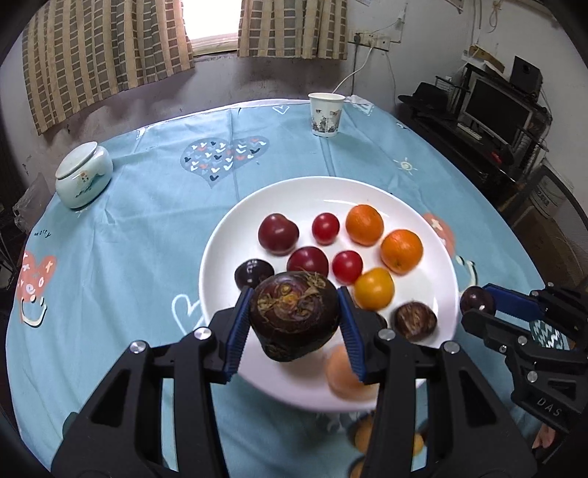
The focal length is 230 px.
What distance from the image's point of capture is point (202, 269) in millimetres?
186

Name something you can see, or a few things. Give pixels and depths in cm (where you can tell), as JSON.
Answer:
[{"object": "paper cup", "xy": [326, 114], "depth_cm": 38.6}, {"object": "lidded ceramic jar", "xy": [83, 175]}, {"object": "dark brown passion fruit", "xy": [294, 313], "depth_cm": 9.7}, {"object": "white plate", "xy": [320, 195], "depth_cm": 27.7}, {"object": "monitor", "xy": [496, 110]}]

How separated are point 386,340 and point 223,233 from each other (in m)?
0.185

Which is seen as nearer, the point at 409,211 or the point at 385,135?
the point at 409,211

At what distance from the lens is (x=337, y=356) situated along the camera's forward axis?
0.475 feet

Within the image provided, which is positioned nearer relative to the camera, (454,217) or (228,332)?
(228,332)

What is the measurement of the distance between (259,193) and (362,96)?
1105mm

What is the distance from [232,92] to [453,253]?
1.026 meters

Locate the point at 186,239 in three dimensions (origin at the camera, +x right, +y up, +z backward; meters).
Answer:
(-0.129, -0.008, -0.249)

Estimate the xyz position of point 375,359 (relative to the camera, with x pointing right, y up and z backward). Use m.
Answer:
(0.029, -0.045, -0.068)

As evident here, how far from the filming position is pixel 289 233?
0.215 metres

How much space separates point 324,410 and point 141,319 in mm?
190

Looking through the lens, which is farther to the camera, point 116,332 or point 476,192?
point 476,192

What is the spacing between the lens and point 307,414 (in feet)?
0.466

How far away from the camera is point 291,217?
0.262 metres

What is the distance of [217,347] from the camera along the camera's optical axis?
0.073 meters

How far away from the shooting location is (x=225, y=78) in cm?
79.2

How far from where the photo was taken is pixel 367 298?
0.180 metres
